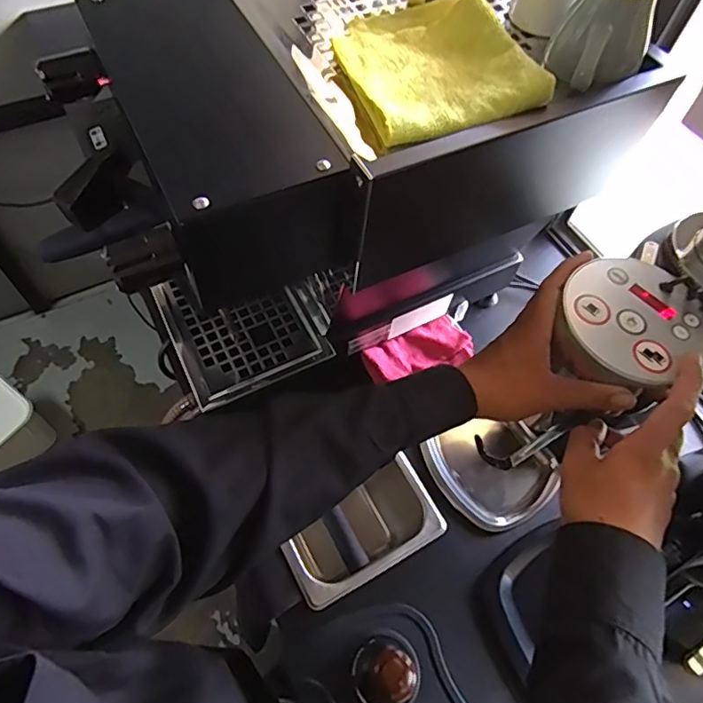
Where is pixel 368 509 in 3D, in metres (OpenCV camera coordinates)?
(0.025, 0.229, 0.806)

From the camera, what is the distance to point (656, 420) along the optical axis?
406 millimetres

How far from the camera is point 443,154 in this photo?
1.275 ft

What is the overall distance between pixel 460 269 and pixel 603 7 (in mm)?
307

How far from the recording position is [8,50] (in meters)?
1.093

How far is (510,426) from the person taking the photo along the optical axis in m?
0.734

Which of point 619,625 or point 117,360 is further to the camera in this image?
point 117,360

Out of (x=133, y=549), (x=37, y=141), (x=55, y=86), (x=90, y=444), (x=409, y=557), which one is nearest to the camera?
(x=133, y=549)

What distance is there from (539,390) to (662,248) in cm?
18.2

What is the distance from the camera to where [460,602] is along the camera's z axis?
0.597 m

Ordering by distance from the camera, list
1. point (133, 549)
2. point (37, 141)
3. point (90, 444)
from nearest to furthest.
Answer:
point (133, 549) < point (90, 444) < point (37, 141)

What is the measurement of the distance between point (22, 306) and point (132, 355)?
1.227 ft

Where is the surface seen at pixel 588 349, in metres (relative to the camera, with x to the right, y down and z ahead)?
(0.187, -0.002, 0.432)

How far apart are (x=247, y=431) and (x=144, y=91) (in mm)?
352

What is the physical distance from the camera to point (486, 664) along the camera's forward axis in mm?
561

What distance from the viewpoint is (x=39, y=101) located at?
3.891 feet

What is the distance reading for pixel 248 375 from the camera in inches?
24.02

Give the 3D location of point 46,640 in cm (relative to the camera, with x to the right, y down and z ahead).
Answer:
(-14.9, 14.1, 27.3)

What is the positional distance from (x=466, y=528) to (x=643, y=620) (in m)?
0.293

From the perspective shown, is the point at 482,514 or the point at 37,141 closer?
the point at 482,514

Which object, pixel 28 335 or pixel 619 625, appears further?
pixel 28 335

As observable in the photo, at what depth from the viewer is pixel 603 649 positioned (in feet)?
1.092

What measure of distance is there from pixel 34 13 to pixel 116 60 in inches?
32.75
